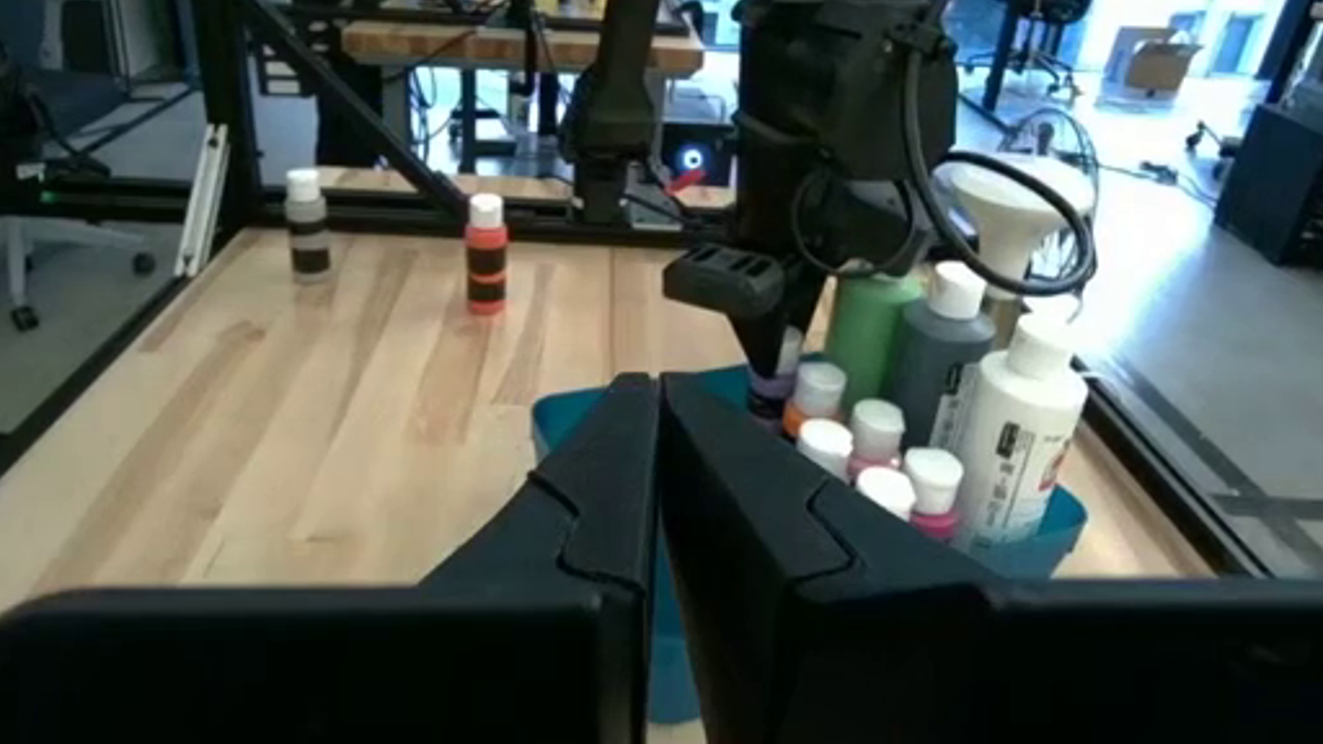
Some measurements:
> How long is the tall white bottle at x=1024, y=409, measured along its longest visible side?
11.5 cm.
